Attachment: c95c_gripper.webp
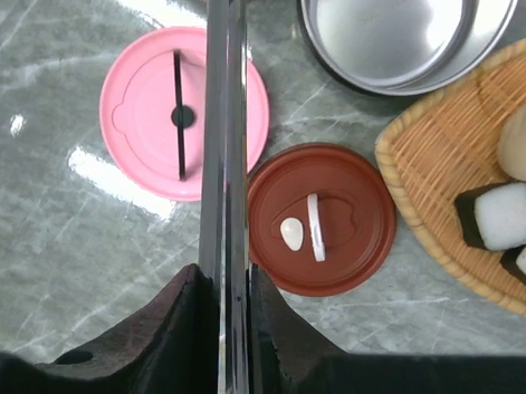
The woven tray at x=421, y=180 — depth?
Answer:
30.9 cm
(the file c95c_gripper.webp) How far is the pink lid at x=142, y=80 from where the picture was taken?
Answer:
31.1 cm
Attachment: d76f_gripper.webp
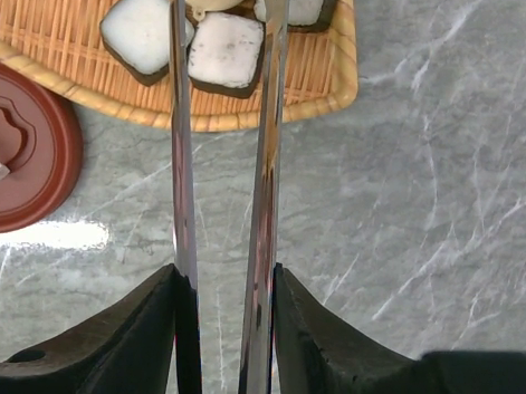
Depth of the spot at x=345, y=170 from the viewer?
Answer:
32.0 cm
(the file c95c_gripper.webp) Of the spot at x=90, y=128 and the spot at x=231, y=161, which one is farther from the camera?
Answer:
the spot at x=90, y=128
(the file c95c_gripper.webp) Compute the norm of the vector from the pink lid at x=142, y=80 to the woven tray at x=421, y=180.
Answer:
20.7 cm
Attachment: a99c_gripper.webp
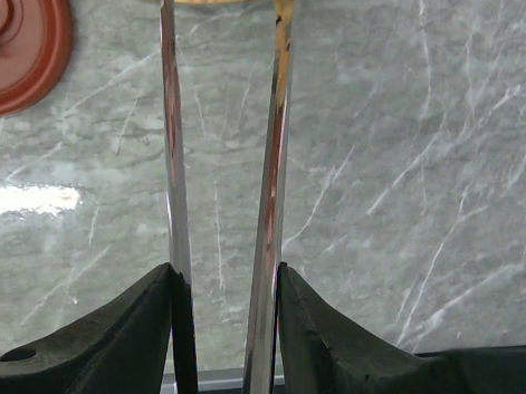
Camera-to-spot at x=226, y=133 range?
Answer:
31.7 cm
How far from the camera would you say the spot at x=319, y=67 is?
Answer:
32.0 cm
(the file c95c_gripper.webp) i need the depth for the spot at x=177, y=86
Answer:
27.3 cm
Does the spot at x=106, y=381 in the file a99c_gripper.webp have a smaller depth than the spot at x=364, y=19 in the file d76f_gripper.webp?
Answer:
yes
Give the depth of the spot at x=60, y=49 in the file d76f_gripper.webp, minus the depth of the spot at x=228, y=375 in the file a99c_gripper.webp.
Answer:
-11.8 cm
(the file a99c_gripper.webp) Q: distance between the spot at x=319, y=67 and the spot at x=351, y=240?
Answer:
13.8 cm
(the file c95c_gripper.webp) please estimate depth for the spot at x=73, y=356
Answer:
7.2 cm
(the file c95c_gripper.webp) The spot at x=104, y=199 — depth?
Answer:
34.3 cm
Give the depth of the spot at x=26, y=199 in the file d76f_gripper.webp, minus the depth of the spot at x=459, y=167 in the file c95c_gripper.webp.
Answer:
-4.3 cm
